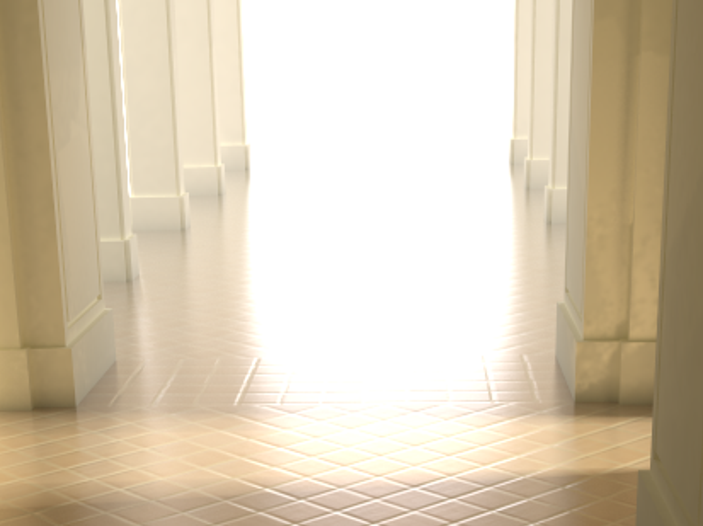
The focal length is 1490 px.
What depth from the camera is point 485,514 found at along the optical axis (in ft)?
26.2

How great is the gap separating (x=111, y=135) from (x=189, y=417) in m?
5.98

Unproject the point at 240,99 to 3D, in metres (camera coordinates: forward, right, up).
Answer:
(26.91, -1.94, 2.79)

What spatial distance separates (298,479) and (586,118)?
3322 mm

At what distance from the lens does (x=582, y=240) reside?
34.2ft

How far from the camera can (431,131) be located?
113ft

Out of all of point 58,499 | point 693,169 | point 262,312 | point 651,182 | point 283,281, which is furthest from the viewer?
point 283,281

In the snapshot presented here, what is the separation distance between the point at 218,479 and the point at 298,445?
833mm

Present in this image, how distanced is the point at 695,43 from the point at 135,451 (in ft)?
15.0

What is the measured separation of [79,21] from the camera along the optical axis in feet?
37.3

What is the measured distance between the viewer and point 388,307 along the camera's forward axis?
1395 centimetres

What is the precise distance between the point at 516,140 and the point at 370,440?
1776 centimetres

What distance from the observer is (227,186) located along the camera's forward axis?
80.1 ft

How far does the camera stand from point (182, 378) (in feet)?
37.0

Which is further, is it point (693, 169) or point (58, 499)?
point (58, 499)

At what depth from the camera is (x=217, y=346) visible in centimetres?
1241

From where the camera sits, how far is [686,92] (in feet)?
21.4

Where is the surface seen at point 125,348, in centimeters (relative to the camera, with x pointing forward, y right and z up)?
(1242, -188, -71)

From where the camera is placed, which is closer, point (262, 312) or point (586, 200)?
point (586, 200)

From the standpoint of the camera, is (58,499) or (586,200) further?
(586,200)

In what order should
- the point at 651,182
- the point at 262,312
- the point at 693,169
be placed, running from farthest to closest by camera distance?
the point at 262,312 > the point at 651,182 > the point at 693,169

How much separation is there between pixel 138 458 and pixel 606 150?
369 centimetres

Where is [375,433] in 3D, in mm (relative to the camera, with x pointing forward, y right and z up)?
(9655, 156, -1103)
